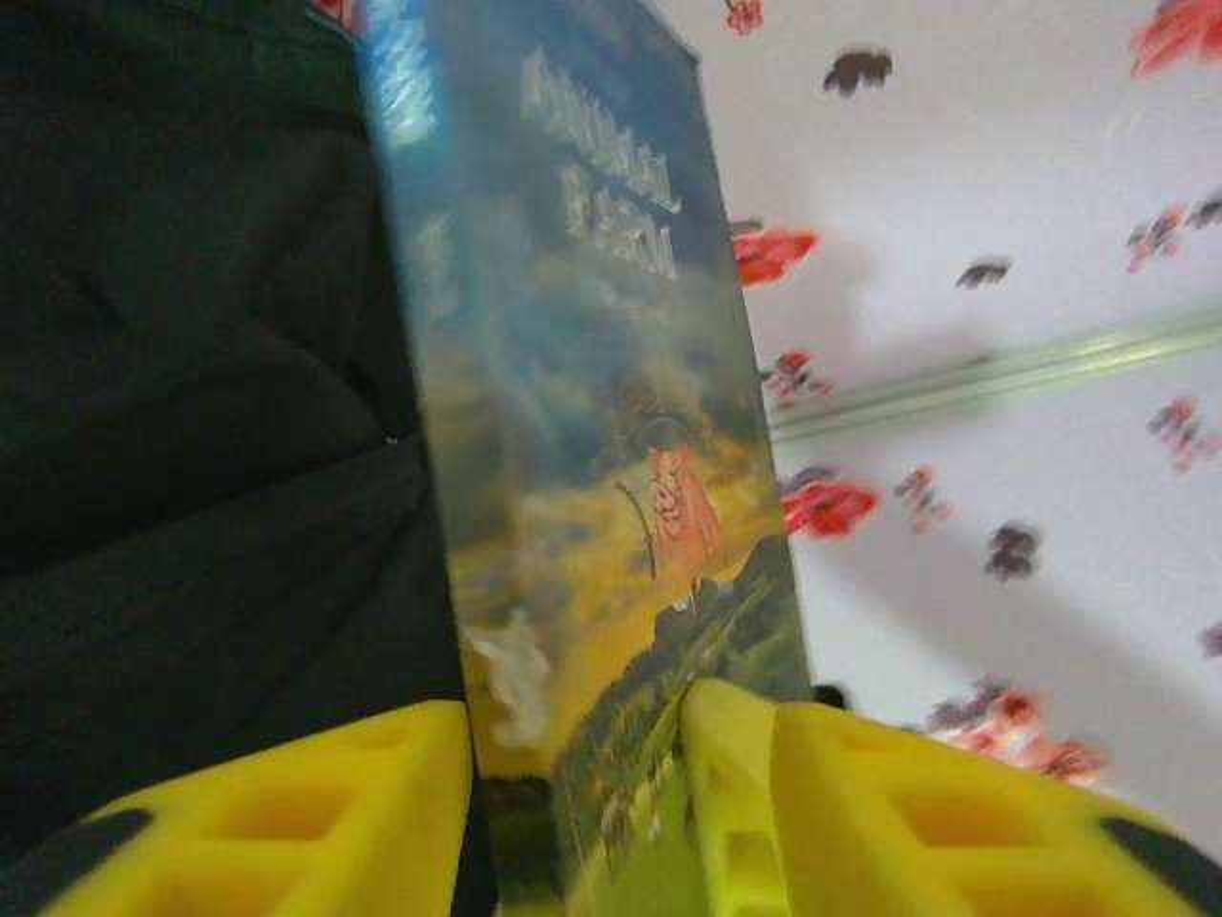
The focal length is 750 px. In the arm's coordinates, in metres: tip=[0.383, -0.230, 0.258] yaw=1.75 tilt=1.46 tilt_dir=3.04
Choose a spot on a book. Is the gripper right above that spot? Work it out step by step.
Book: pixel (573, 421)
Going straight down, the gripper lands at: (585, 698)
Error right in the image ≈ -0.016 m
Error up in the image ≈ 0.035 m
Image right, in the arm's axes = (cos(yaw), sin(yaw)) = (cos(1.75), sin(1.75)) = (-0.178, 0.984)
Image up, in the arm's axes = (-sin(yaw), cos(yaw)) = (-0.984, -0.178)
Move = error right × image right + error up × image up = -0.016 × (-0.178, 0.984) + 0.035 × (-0.984, -0.178) = (-0.032, -0.022) m
New position = tip + move = (0.383, -0.230) + (-0.032, -0.022) = (0.351, -0.252) m
Length of the move = √((-0.032)² + (-0.022)²) = 0.039 m
Lined up (within 0.02 m)? 0.039 ≥ 0.02, so no
